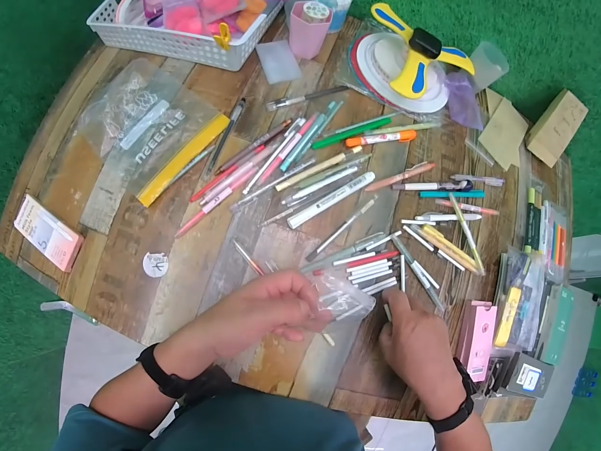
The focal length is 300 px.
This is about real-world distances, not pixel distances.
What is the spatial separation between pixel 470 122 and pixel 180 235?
0.54 metres

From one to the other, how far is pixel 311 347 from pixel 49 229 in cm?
43.4

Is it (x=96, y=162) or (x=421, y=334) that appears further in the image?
(x=96, y=162)

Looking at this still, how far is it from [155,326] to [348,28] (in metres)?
0.62

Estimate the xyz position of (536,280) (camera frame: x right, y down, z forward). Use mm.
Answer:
(428, 98, 398)

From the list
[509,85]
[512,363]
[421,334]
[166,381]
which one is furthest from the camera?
[509,85]

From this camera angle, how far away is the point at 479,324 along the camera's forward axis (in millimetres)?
387

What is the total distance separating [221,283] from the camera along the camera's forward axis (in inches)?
15.06

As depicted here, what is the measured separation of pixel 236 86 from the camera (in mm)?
432

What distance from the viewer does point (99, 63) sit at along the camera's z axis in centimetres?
40.1

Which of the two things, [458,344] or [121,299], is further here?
[458,344]

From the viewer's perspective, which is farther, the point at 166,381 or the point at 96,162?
the point at 96,162

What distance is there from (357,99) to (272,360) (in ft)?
1.40

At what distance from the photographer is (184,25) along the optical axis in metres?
0.39

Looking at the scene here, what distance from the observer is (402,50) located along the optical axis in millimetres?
429

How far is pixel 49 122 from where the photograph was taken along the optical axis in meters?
0.37

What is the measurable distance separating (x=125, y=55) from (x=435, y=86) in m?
0.59

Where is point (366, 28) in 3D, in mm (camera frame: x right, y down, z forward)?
(139, -402, 492)

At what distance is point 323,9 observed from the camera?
1.181 ft

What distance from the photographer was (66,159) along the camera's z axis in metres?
0.37

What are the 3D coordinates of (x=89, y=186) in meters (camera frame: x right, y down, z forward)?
(-0.327, -0.062, 0.370)

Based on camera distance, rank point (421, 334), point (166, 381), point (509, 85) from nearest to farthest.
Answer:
point (166, 381), point (421, 334), point (509, 85)

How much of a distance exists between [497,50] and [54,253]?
84.8 cm
